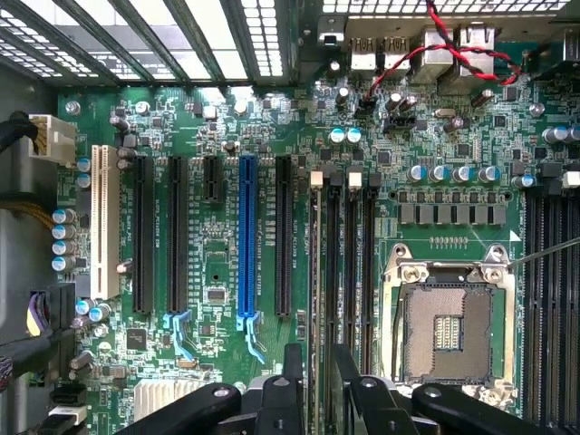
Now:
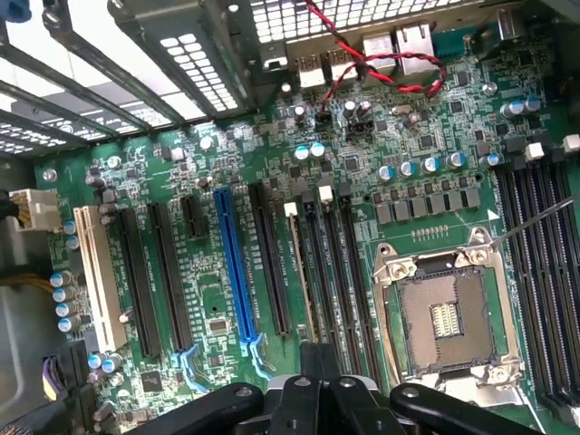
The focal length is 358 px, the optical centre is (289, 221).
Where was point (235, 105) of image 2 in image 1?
[280, 73]
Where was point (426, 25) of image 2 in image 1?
[491, 30]
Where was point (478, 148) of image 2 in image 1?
[513, 166]
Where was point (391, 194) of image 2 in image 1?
[418, 196]
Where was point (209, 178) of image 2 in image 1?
[237, 144]
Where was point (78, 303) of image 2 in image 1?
[76, 244]
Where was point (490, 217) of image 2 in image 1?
[511, 239]
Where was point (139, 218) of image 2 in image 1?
[156, 170]
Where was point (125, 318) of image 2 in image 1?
[123, 268]
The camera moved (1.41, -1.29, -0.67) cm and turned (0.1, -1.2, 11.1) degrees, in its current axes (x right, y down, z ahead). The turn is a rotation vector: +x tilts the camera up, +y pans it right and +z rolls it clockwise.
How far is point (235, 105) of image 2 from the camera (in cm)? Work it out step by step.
Same point in image 1: (280, 73)
Lens distortion: small
Corrected for the turn = (280, 73) rotated by (-0.1, 1.2, -11.1) degrees = (259, 78)
Shift in y = 78 - 105 = -27 px
Pixels from centre = 78 - 221 = -143 px
Depth = (focal length * move down - pixels from centre * move ahead) / shift = (358 * (-1.29) - (-143) * (-0.67)) / (-27) = (-461.82 - 95.81) / (-27) = -557.63 / (-27) = 20.7 cm
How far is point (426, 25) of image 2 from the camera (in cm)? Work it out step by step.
Same point in image 1: (491, 30)
Lens distortion: small
Corrected for the turn = (491, 30) rotated by (-0.1, 1.2, -11.1) degrees = (460, -8)
Shift in x = 460 - 426 = 34 px
Pixels from centre = 460 - 289 = 171 px
Depth = (focal length * move right - pixels from centre * move ahead) / shift = (358 * 1.41 - 171 * (-0.67)) / 34 = (504.78 - (-114.57)) / 34 = 619.35 / 34 = 18.2 cm
